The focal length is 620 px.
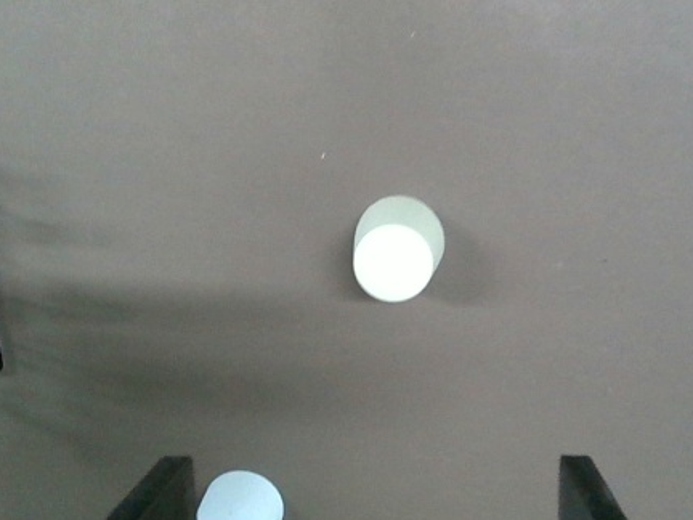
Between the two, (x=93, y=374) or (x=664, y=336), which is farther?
(x=93, y=374)

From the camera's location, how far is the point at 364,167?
514mm

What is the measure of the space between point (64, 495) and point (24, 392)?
109mm

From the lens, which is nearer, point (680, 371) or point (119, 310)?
point (680, 371)

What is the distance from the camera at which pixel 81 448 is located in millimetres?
609

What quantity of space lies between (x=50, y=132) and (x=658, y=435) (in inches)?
23.20

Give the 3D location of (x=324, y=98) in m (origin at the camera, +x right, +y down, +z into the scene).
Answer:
(-0.017, -0.130, 0.506)

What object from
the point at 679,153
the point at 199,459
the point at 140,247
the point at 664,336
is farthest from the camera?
the point at 199,459

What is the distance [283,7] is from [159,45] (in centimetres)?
10.6

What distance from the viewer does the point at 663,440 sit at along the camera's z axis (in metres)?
0.530

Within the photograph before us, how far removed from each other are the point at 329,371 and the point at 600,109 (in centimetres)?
31.9

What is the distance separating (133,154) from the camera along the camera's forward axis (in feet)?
1.766

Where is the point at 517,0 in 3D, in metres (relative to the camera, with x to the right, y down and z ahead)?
(0.133, -0.201, 0.469)

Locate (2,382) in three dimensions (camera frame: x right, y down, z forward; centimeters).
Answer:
(-31.7, 11.4, 60.4)

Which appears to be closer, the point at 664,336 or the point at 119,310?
the point at 664,336

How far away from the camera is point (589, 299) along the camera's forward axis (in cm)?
51.2

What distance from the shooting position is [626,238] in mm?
496

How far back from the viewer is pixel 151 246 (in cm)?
55.4

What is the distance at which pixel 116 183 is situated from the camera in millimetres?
546

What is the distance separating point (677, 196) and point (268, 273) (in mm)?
348

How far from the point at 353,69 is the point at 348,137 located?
5.3 centimetres

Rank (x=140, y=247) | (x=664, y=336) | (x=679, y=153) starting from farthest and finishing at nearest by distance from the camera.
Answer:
(x=140, y=247) > (x=664, y=336) > (x=679, y=153)

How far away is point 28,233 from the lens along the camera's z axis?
0.568 meters
